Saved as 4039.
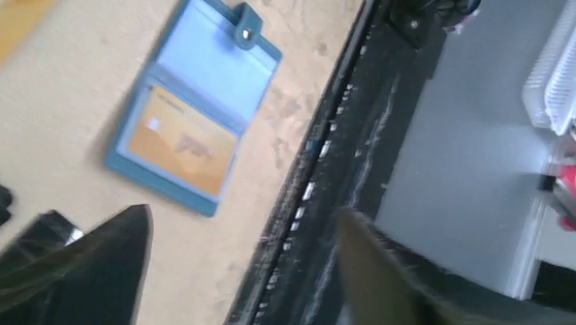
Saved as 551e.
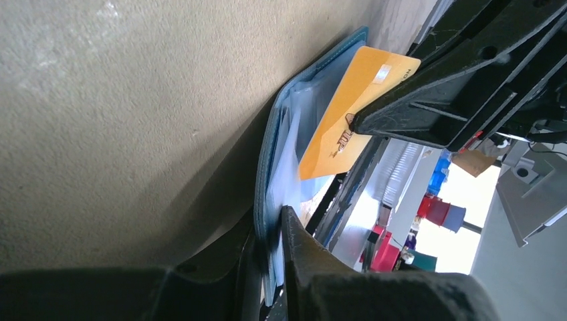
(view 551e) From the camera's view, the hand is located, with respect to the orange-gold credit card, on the left.
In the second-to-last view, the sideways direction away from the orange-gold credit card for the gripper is right.
